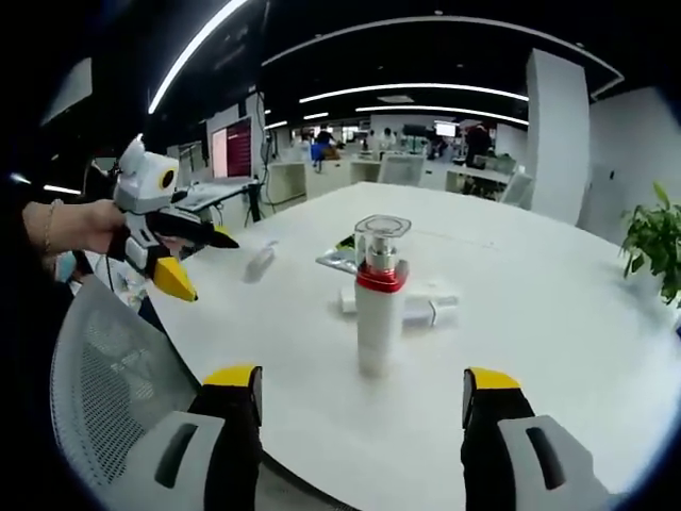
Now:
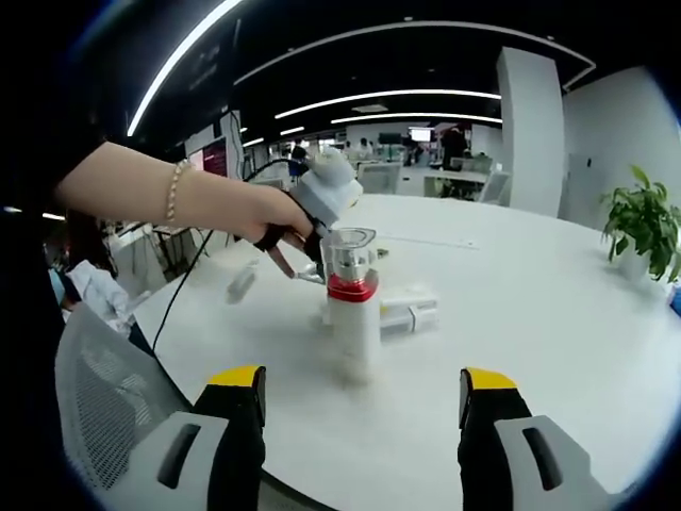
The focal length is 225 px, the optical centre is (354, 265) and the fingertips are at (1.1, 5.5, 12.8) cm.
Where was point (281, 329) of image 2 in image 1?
[298, 312]
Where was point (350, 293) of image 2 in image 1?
[380, 282]
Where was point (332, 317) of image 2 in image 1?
[357, 305]
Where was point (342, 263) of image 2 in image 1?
[374, 251]
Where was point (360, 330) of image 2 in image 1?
[384, 321]
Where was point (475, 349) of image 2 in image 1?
[489, 349]
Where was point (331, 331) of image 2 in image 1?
[351, 319]
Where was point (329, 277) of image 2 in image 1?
[359, 264]
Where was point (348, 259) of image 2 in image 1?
[381, 247]
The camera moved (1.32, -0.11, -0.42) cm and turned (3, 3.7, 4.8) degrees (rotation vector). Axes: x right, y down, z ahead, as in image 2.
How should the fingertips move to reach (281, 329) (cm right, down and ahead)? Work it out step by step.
In image 1: (298, 312)
Lens distortion: small
Corrected for the turn = (298, 312) rotated by (-3, -3.7, -4.8) degrees = (286, 331)
Disparity in x = 286 - 281 = 5 px, too small to triangulate
Estimated depth: about 32.1 cm
Right of the camera: about -11.1 cm
Down from the camera: about 9.8 cm
From the fingertips = (right, down, depth) - fingertips = (-11.1, 9.8, 32.1) - (1.1, 5.5, 12.8) = (-12.2, 4.3, 19.3) cm
Would the fingertips close on that exact spot? no
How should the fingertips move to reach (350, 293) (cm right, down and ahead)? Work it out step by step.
In image 1: (380, 282)
Lens distortion: small
Corrected for the turn = (380, 282) rotated by (-3, -3.7, -4.8) degrees = (367, 292)
Disparity in x = 367 - 350 = 17 px
Pixels from centre = 367 - 354 = 13 px
Depth = (focal length * move right - pixels from centre * move ahead) / disparity = (225 * 1.32 - 13 * (-0.42)) / 17 = (297 - (-5.46)) / 17 = 302.46 / 17 = 17.8 cm
Right of the camera = (x - centre x) * depth / focal length = (350 - 354) * 17.8 / 225 = -0.3 cm
Down from the camera = (y - centre y) * depth / focal length = (293 - 265) * 17.8 / 225 = 2.2 cm
From the fingertips = (right, down, depth) - fingertips = (-0.3, 2.2, 17.8) - (1.1, 5.5, 12.8) = (-1.4, -3.3, 5.0) cm
Would the fingertips close on that exact spot? no
